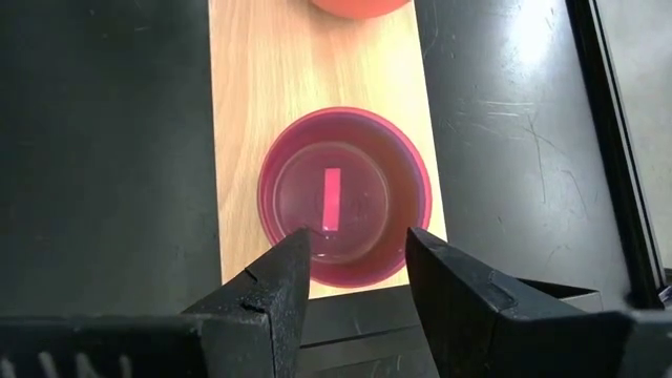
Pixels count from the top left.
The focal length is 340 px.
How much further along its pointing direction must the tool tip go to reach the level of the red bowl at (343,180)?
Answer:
approximately 0.157 metres
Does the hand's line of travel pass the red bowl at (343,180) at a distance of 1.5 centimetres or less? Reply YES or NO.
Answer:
NO
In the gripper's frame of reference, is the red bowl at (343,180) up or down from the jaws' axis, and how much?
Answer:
down: 0.033 metres
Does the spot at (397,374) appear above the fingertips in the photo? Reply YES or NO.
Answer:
NO
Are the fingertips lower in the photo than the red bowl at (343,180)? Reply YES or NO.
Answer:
YES
